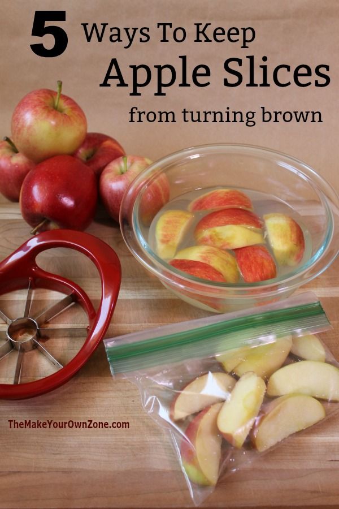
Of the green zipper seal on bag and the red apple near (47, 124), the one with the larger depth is the red apple.
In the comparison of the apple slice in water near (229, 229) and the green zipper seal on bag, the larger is the green zipper seal on bag.
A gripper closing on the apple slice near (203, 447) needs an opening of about 1.1 inches.
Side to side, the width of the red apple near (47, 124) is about 2.7 inches.
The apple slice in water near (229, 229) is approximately 1.4 inches in width.
